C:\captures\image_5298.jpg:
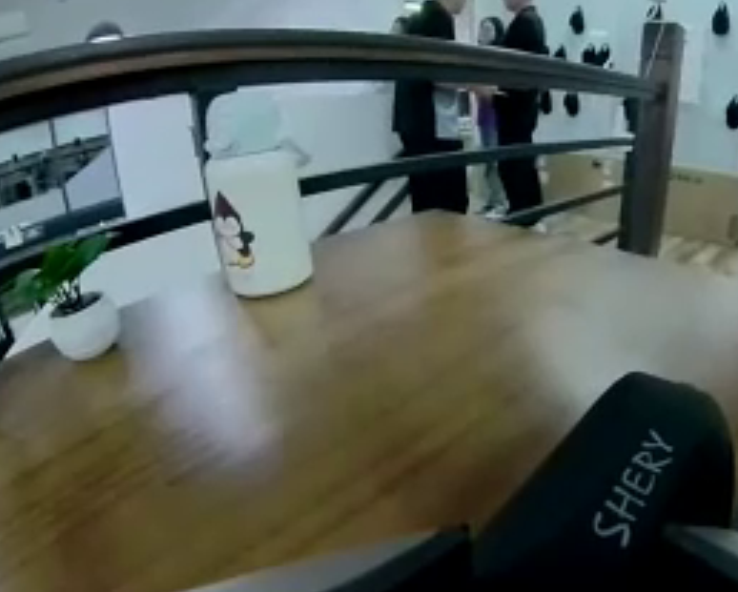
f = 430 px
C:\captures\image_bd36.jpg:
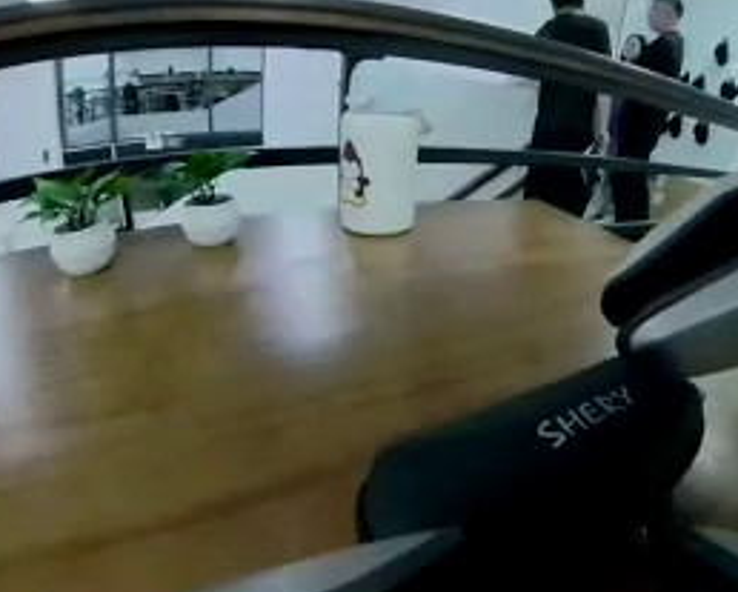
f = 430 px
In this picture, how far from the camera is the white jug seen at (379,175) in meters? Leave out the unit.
0.46
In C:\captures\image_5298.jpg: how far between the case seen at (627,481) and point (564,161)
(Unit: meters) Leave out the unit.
3.62
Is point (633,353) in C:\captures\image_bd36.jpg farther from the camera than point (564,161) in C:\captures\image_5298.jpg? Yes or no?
no
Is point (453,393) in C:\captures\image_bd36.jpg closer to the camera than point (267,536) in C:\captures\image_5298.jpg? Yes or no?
no
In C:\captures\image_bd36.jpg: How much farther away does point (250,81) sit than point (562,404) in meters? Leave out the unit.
5.09
